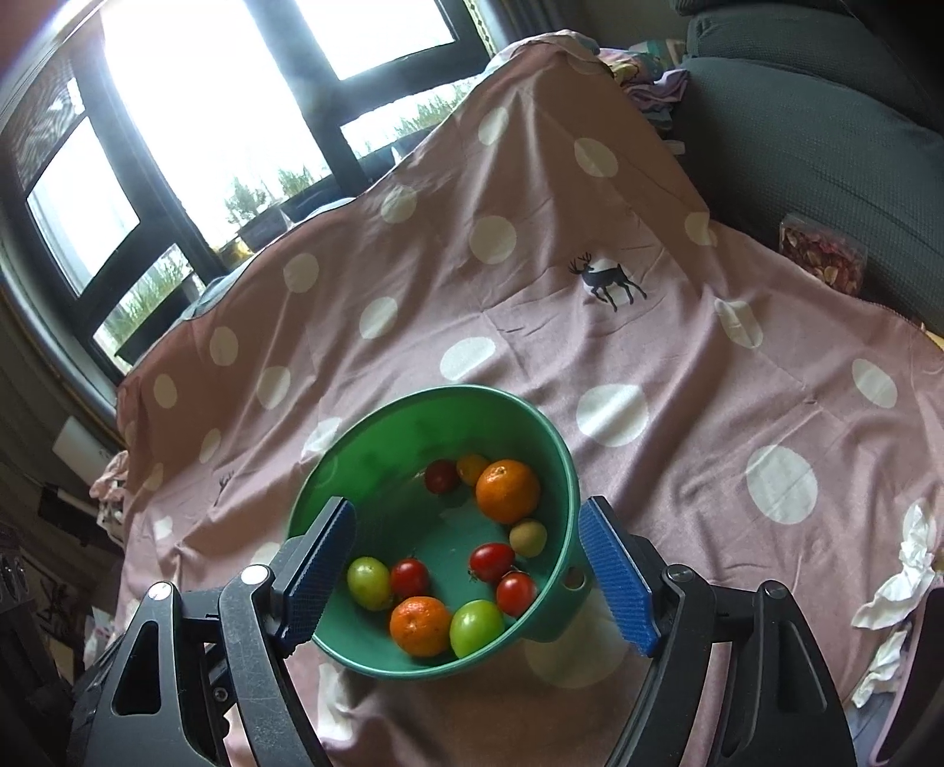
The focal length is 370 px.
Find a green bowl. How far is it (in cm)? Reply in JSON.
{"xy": [375, 464], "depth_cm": 30.0}
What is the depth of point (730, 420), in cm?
24.7
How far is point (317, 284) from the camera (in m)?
0.531
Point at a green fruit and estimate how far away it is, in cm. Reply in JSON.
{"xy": [477, 624], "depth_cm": 18.7}
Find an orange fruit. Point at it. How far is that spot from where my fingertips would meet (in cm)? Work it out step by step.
Where the fingertips would meet: at (473, 505), depth ≈ 12.9 cm
Orange fruit: at (506, 488), depth ≈ 23.9 cm
Forward = object depth - fingertip depth = 23.9 - 12.9 = 11.0 cm
Right of the fingertips ≈ 2.3 cm
Down from the fingertips ≈ 2.0 cm
Straight-line distance = sqrt(forward^2 + right^2 + down^2) = sqrt(11.0^2 + 2.3^2 + 2.0^2) = 11.4 cm
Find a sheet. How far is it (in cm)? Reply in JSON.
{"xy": [755, 416], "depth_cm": 23.9}
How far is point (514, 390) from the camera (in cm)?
34.9
